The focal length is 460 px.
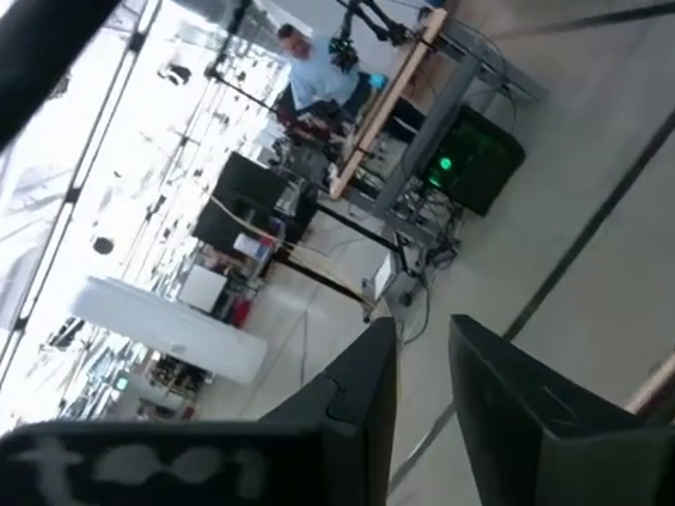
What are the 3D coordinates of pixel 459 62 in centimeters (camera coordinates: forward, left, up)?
(288.3, -79.0, 123.2)

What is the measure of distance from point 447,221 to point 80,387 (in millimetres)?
4223

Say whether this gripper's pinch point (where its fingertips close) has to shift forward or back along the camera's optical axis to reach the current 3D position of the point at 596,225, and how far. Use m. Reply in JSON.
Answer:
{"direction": "forward", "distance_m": 1.718}

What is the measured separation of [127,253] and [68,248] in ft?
1.684

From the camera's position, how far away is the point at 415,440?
2354 mm

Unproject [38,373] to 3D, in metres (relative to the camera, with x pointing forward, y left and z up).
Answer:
(4.813, 2.953, -1.200)

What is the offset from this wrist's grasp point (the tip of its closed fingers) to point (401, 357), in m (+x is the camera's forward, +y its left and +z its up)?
(2.844, -0.403, -0.666)

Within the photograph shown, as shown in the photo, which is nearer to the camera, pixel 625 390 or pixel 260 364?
pixel 625 390

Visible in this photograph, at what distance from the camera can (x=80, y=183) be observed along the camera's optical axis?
14.954 feet

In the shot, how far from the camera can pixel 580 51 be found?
265.9 cm

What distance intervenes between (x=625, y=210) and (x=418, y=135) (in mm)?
1383

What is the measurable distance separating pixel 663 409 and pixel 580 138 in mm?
2220

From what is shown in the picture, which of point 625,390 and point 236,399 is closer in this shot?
point 625,390

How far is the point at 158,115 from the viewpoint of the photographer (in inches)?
173.64

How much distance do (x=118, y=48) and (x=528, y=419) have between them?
4846mm

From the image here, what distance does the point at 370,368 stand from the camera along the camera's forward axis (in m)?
0.076

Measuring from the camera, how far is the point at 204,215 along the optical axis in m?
3.383

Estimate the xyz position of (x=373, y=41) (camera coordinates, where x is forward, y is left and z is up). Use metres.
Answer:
(3.378, -0.273, 1.571)

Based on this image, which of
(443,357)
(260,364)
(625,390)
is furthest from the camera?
(260,364)

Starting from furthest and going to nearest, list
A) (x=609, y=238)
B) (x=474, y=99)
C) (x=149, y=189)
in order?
1. (x=149, y=189)
2. (x=474, y=99)
3. (x=609, y=238)

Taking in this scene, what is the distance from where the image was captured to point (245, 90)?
164.56 inches

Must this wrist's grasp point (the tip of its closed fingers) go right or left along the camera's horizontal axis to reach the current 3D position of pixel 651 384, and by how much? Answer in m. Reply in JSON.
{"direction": "right", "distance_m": 0.274}

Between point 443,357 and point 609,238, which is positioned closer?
point 609,238

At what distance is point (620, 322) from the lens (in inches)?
58.55

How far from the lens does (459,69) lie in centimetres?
279.0

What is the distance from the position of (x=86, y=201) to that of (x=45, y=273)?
766mm

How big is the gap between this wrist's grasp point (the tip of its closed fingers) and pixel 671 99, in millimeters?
2238
